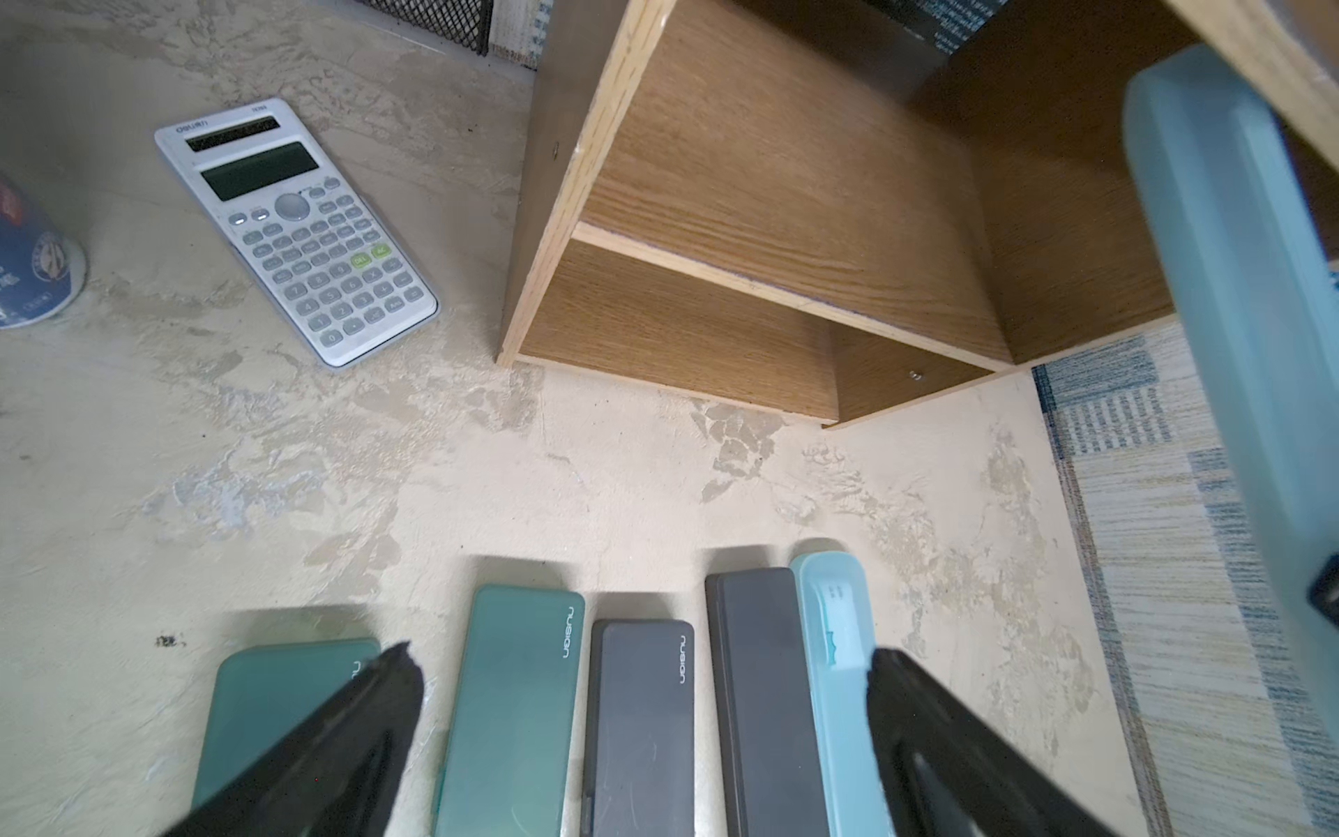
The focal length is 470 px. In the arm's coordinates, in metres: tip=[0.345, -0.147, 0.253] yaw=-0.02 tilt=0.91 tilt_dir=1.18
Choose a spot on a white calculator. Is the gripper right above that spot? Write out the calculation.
White calculator: pixel (298, 233)
Spot straight below the gripper: (495, 621)
Error right in the image ≈ -0.141 m
Error up in the image ≈ 0.211 m
Image right, in the arm's axes = (cos(yaw), sin(yaw)) = (cos(-0.02), sin(-0.02)) = (1.000, -0.020)
Image up, in the arm's axes = (-sin(yaw), cos(yaw)) = (0.020, 1.000)
Move = error right · image right + error up · image up = -0.141 · (1.000, -0.020) + 0.211 · (0.020, 1.000) = (-0.137, 0.214) m
Target = tip + move = (0.345, -0.147) + (-0.137, 0.214) = (0.208, 0.067) m
Length of the move = √((-0.137)² + 0.214²) = 0.254 m
Lined up (within 0.02 m)? 0.254 ≥ 0.02, so no
